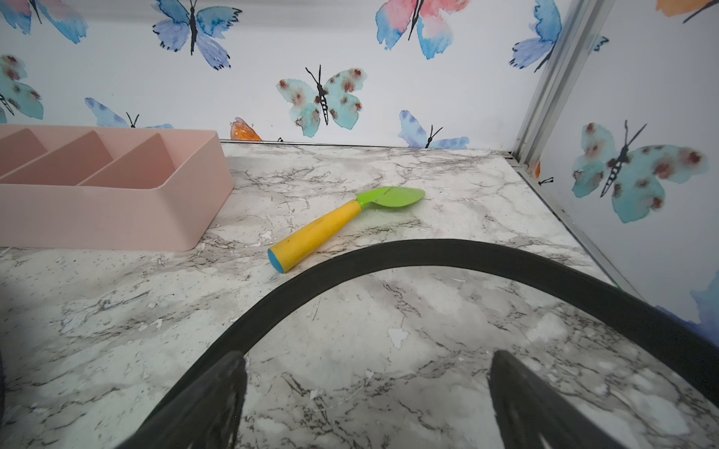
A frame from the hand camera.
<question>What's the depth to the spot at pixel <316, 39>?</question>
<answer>Around 39.2 centimetres</answer>
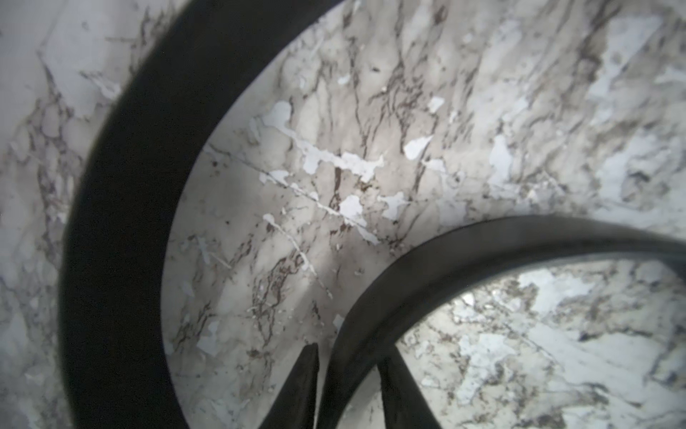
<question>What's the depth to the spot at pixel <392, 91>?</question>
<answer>Around 7.8 centimetres</answer>
